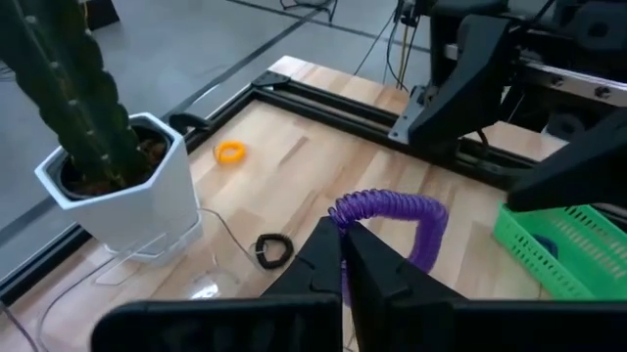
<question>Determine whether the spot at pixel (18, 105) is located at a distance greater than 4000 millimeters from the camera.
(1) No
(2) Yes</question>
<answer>(1) No</answer>
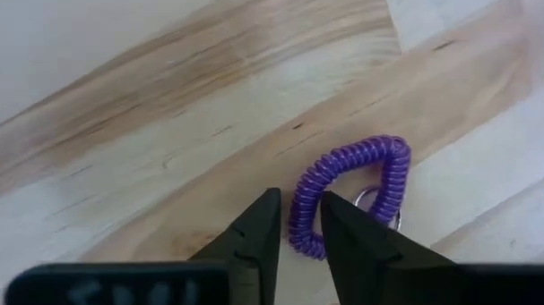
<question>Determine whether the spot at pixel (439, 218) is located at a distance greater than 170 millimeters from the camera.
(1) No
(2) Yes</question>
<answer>(1) No</answer>
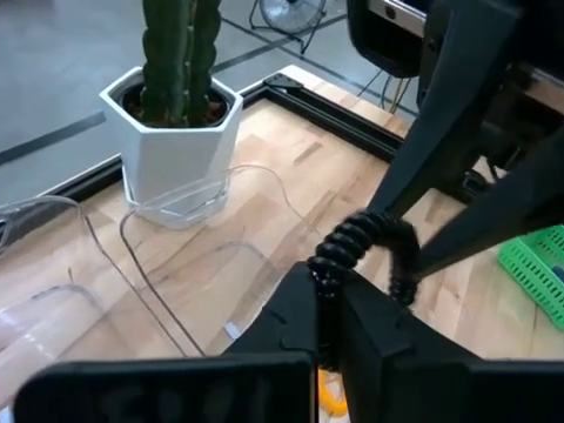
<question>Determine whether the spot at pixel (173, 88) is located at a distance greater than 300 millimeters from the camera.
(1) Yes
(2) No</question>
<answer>(1) Yes</answer>
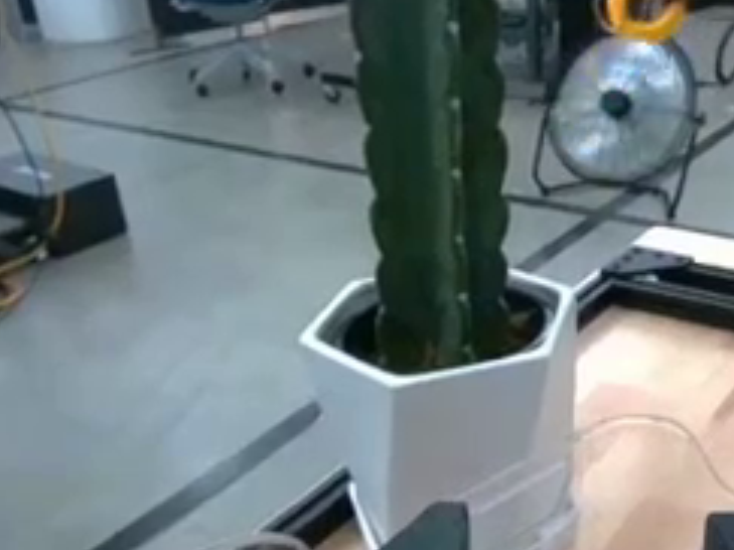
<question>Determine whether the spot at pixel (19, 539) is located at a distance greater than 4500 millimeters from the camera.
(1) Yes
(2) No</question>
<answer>(2) No</answer>
